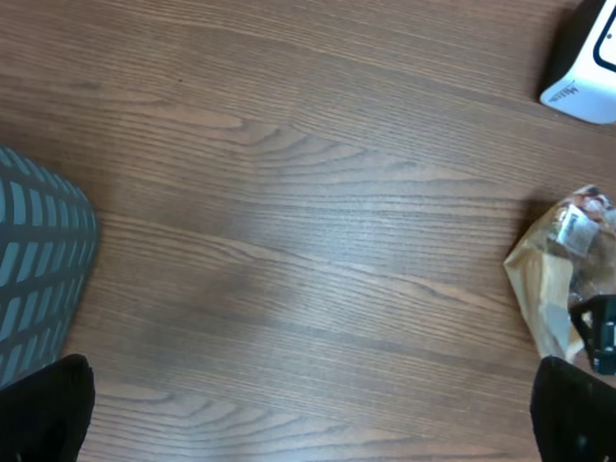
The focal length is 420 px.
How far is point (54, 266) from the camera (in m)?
0.303
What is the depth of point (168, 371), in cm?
41.4
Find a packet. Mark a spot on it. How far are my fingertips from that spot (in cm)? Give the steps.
Where the fingertips would meet: pixel (303, 379), depth ~ 9.5 cm
Packet: pixel (575, 249), depth ~ 40.8 cm
Forward = object depth - fingertip depth = 40.8 - 9.5 = 31.3 cm
Right of the fingertips ~ 26.5 cm
Down from the fingertips ~ -1.7 cm
Distance = sqrt(forward**2 + right**2 + down**2) = sqrt(31.3**2 + 26.5**2 + (-1.7)**2) = 41.0 cm
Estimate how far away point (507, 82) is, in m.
0.455
